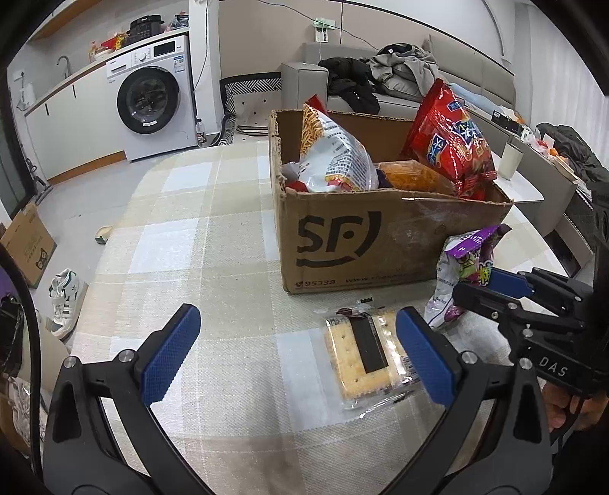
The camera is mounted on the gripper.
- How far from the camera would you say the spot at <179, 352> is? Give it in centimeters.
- around 8.2 cm
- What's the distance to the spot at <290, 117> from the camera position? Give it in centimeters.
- around 27.3 cm
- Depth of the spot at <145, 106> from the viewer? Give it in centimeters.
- around 141.3 cm
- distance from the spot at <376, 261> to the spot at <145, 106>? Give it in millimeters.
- around 2148 mm
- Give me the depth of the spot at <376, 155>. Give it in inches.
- around 12.4 in
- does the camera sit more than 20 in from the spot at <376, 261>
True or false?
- false
